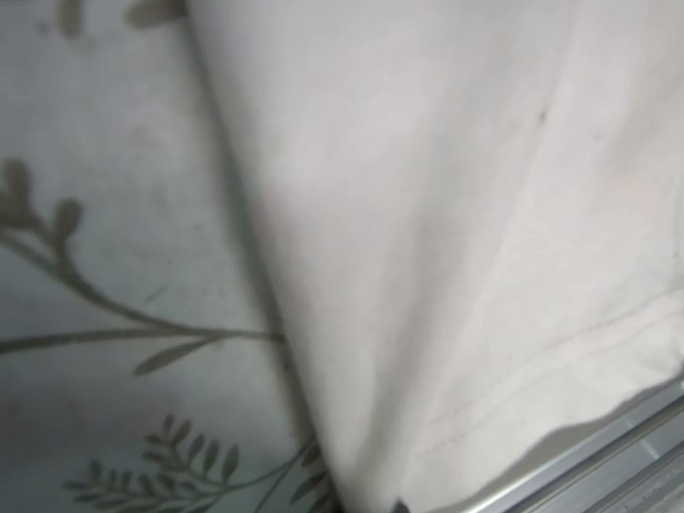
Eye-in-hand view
What's the distance to pixel (382, 379) from the camera position in centimetres?
7.6

Find the depth of pixel (256, 467). (in centimetres)
7.8

Can you measure pixel (653, 242) to pixel (622, 343) in centimetres?
2.5

what depth is pixel (622, 343) at
(in centimetres)
9.9

Guess how far pixel (653, 242) is from the lens. (in centimetres)
8.9

